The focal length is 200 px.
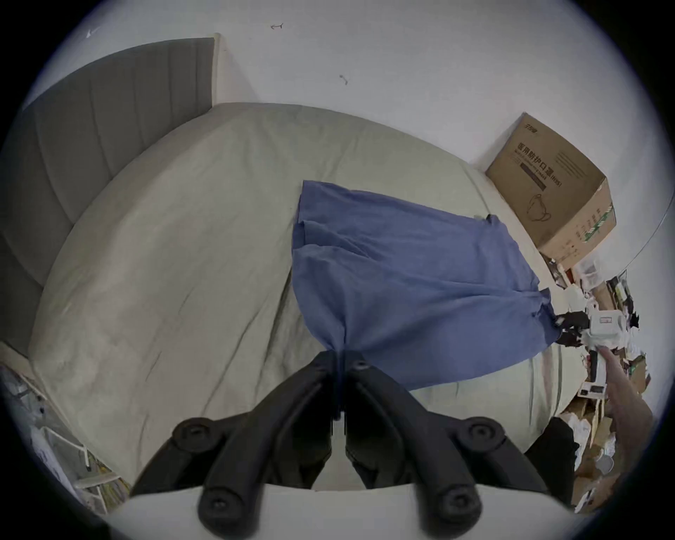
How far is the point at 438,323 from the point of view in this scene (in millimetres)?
232

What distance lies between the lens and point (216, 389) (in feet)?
0.483

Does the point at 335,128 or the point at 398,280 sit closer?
the point at 398,280

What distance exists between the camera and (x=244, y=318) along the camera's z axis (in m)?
0.193

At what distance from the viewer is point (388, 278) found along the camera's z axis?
0.835 ft

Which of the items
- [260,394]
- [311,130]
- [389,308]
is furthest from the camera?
[311,130]

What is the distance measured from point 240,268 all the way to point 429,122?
105.0 centimetres

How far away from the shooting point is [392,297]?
0.239 m

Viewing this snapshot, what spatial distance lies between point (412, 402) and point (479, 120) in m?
1.233

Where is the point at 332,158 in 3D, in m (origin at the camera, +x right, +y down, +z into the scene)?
(-0.013, -0.262, 0.419)

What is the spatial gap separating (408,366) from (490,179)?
1228 millimetres

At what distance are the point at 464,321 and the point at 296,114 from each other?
82.2 centimetres

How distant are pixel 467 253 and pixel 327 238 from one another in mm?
282

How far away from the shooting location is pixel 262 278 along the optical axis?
0.730 ft

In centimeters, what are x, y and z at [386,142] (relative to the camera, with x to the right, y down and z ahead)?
(17.0, -44.9, 59.4)

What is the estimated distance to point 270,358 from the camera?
0.179 meters

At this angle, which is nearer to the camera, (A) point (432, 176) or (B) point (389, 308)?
(B) point (389, 308)

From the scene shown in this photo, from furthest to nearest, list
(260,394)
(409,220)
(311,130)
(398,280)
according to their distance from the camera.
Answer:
(311,130) > (409,220) > (398,280) > (260,394)

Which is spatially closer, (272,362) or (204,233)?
(272,362)

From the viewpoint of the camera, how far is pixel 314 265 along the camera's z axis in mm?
235

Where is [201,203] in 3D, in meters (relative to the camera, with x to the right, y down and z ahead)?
(-0.219, -0.109, 0.262)

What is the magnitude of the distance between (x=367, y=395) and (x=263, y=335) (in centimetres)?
15.0

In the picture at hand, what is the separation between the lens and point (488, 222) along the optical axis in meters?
0.436
